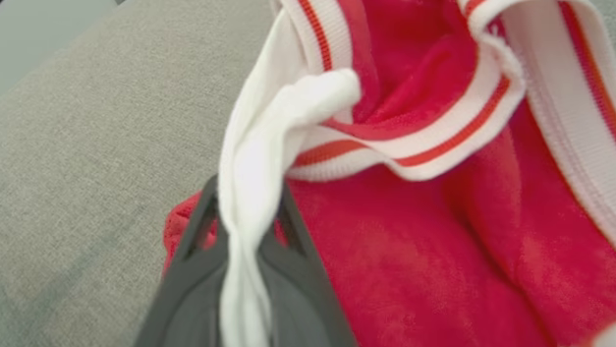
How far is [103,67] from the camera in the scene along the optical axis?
1.324 ft

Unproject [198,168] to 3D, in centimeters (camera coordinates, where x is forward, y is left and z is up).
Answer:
(28.1, 6.4, 0.2)

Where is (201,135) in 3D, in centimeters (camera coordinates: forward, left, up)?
(30.1, 6.7, 2.4)

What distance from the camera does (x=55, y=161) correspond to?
12.76 inches

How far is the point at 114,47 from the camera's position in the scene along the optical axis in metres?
0.42

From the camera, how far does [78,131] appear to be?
34.3 centimetres

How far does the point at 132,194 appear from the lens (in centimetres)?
28.1

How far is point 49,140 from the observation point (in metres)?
0.35

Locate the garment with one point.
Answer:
[443,239]

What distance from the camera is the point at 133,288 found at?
0.24 metres

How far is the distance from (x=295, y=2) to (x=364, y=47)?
24 mm

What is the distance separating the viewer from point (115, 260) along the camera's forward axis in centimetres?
25.2
